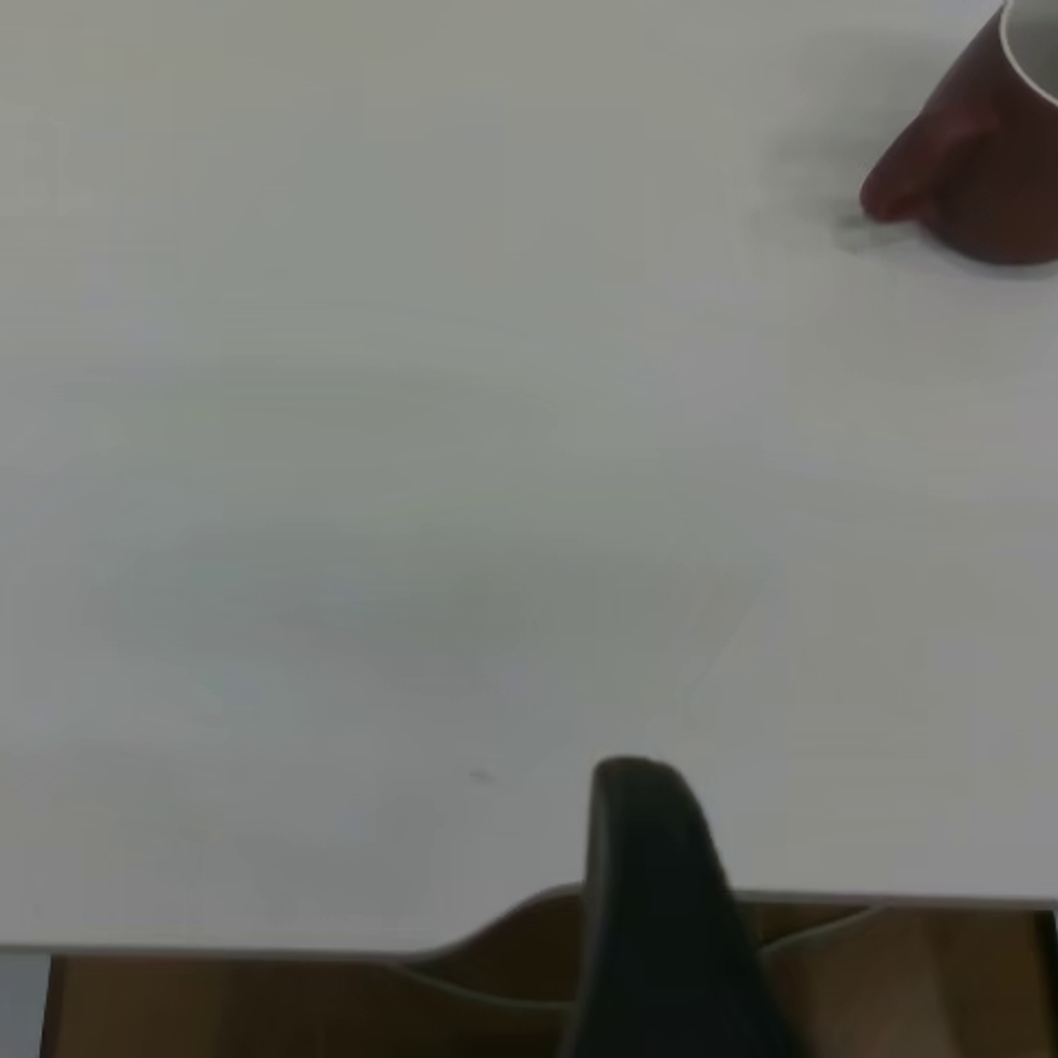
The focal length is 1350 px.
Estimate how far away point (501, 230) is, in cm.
58.9
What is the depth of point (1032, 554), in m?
0.536
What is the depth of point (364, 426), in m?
0.540
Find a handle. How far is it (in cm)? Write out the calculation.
Location: (933, 144)
Opposite edges: (877, 219), (968, 105)
Apparent size = sqrt((968 - 877)^2 + (219 - 105)^2) = 146 px
Real size ≈ 5.9 cm
Distance = focal length * real size / apparent size = 1350 * 5.9 / 146 = 54.6 cm
